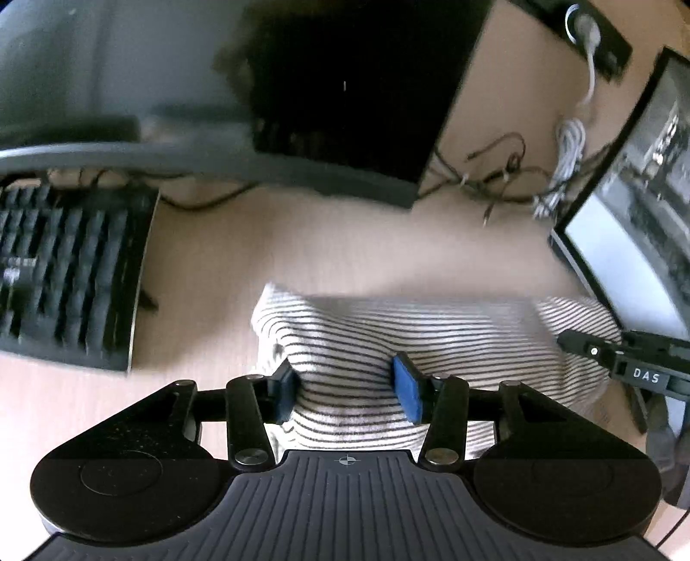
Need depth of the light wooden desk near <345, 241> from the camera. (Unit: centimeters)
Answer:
Roughly 30.1 centimeters from the viewpoint.
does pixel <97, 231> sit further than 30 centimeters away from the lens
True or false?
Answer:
false
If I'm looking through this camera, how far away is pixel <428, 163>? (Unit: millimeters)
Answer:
About 182 millimeters.
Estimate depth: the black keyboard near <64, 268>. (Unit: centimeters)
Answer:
That's 14.8 centimeters.
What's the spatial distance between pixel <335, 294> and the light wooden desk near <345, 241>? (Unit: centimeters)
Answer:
My estimate is 6.5 centimeters.
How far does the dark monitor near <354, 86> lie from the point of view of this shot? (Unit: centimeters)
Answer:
Around 14.6 centimeters.
